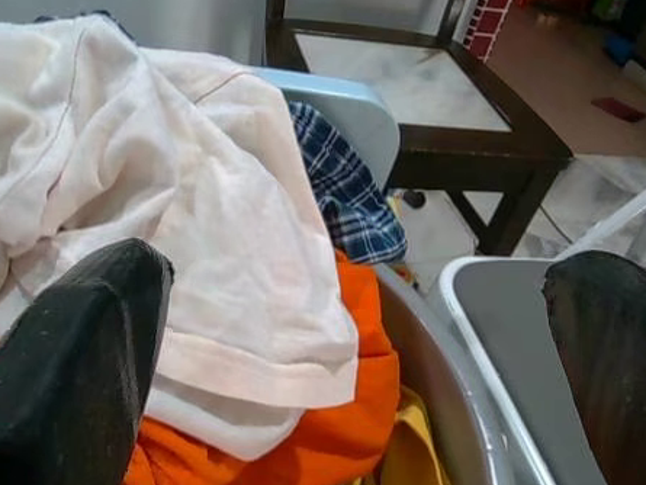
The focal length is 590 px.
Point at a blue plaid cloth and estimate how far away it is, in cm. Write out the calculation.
Pixel: (365, 230)
Edge pixels: (291, 104), (383, 262)
Size in pixels = sqrt((383 - 291)**2 + (262 - 104)**2) = 183 px
Physical size ~ 10.7 cm
Distance = focal length * physical size / size in pixels = 590 * 10.7 / 183 = 34.5 cm
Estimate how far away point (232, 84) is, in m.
0.256
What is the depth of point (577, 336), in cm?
9.4
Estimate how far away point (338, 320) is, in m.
0.216
